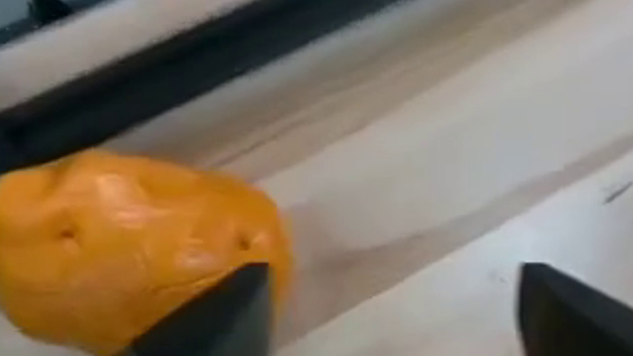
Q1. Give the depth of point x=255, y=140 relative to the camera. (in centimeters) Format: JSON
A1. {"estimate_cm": 24.2}

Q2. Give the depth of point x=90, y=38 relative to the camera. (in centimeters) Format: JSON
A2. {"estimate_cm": 22.8}

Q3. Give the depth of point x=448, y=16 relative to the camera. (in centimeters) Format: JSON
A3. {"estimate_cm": 25.7}

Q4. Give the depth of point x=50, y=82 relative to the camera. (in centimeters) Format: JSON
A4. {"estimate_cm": 22.4}

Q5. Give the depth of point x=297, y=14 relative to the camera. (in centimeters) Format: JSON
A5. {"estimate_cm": 23.7}

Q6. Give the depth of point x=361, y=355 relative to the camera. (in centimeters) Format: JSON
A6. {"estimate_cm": 23.7}

